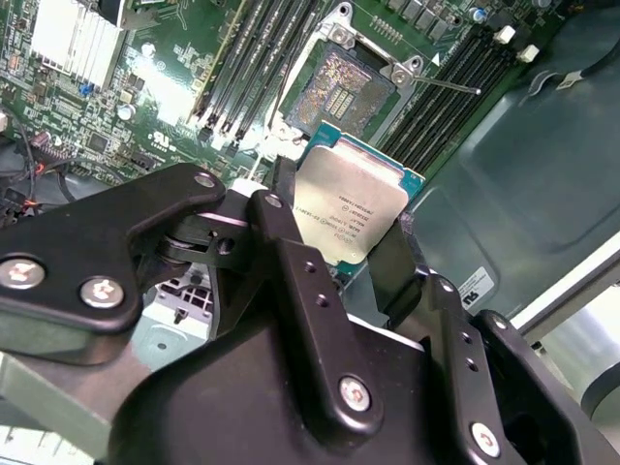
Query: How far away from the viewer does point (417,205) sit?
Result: About 0.293 meters from the camera.
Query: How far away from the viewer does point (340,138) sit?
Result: About 0.141 meters from the camera.
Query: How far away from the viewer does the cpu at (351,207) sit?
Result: About 0.145 meters from the camera.
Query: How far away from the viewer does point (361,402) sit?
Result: About 0.061 meters from the camera.
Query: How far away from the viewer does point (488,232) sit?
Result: About 0.214 meters from the camera.
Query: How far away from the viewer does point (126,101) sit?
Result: About 0.253 meters from the camera.
